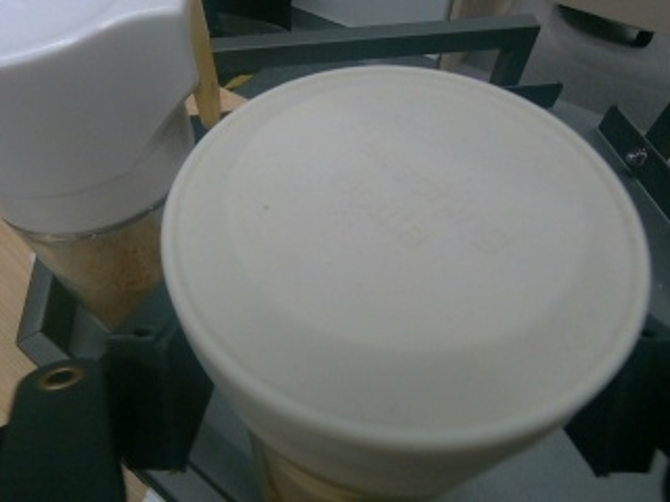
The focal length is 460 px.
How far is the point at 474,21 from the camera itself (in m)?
0.227

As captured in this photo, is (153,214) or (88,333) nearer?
(153,214)

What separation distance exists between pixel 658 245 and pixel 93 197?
0.234 metres

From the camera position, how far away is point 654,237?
216 mm

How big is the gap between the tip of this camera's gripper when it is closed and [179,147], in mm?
57

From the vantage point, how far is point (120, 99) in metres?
0.092

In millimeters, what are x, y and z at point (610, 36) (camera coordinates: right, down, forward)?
(1056, -824, 1751)

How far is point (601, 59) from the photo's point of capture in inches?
65.08

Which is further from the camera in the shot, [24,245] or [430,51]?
[24,245]

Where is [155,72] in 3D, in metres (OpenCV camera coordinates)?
(-0.037, -0.037, 0.092)

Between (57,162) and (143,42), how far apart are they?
3.1 cm

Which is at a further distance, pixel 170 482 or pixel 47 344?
pixel 47 344

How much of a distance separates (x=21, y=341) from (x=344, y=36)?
0.617ft

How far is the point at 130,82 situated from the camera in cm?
9.1

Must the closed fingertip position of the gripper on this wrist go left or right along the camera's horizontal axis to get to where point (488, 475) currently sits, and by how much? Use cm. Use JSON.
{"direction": "right", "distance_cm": 4.5}

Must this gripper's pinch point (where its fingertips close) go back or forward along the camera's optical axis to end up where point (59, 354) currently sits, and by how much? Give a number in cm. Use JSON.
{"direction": "forward", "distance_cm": 4.5}

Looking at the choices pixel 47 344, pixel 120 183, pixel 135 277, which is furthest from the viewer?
pixel 47 344

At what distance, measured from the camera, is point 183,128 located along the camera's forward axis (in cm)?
11.3

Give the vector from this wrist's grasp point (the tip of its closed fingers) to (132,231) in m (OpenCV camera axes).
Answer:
(-0.060, -0.012, 0.006)

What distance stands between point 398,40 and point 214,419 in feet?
0.617

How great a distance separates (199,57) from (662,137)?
0.229 meters

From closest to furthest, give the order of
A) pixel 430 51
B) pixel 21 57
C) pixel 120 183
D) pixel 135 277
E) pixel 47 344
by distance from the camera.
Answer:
pixel 21 57 → pixel 120 183 → pixel 135 277 → pixel 47 344 → pixel 430 51

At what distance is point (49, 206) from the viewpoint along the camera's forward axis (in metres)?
0.104

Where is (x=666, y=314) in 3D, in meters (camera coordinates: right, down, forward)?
(0.139, 0.027, 0.192)

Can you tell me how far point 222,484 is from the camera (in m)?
0.150

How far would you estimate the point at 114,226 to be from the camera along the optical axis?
0.115 meters

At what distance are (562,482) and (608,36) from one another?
6.812 ft
